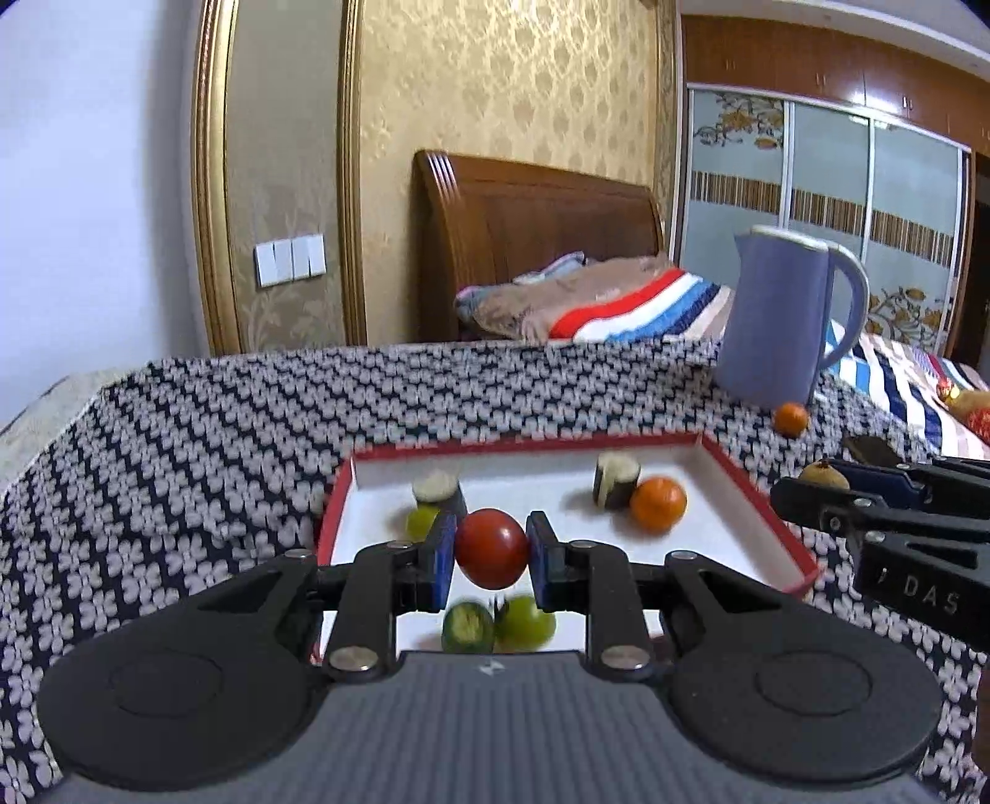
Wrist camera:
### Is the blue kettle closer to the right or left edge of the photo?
Right

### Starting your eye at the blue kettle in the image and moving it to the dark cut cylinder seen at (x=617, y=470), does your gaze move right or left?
Left

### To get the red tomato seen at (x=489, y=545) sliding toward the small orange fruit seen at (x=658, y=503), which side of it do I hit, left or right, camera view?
Left

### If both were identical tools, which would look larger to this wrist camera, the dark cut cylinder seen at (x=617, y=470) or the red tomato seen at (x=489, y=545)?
The red tomato

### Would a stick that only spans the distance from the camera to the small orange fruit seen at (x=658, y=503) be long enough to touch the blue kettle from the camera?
No

